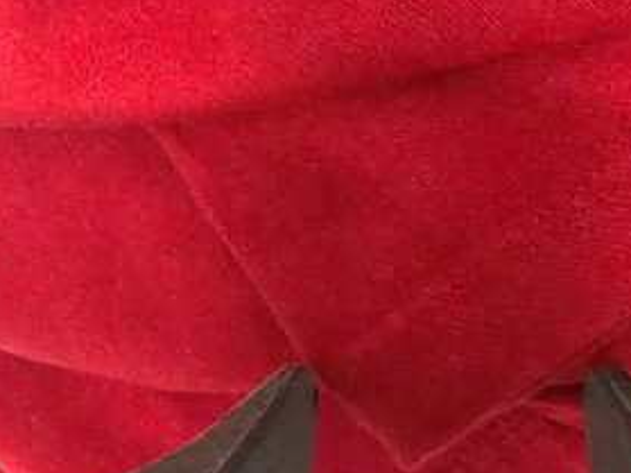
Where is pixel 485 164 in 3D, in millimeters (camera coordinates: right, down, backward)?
(25, -11, -129)

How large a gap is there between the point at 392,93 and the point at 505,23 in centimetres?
2.2

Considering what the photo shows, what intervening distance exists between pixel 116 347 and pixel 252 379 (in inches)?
1.02

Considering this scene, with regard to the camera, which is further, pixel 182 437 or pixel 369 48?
pixel 182 437

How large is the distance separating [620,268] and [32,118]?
0.301 ft

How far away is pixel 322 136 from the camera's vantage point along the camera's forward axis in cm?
13.7

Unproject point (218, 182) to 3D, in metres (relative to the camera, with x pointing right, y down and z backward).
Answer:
(-0.015, -0.009, -0.145)

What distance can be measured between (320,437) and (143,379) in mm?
33

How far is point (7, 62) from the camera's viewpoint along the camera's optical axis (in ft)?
0.453

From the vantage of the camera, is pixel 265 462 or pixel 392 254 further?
pixel 392 254

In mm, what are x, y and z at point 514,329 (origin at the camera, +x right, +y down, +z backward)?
(30, 14, -131)

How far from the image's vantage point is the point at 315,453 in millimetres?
158

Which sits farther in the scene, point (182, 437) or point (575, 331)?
point (182, 437)

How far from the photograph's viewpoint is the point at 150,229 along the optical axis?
158 mm

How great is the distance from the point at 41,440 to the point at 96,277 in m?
0.043

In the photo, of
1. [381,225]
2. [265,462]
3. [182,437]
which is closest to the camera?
[265,462]

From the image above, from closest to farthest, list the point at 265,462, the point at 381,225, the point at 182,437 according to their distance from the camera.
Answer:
the point at 265,462
the point at 381,225
the point at 182,437

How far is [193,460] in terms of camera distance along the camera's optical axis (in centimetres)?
10.5

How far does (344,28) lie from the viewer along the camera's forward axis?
122 millimetres

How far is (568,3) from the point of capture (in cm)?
11.2

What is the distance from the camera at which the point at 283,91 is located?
13.1 centimetres

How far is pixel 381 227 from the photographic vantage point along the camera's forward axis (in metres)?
0.137

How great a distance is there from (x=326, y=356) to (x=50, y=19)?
65mm
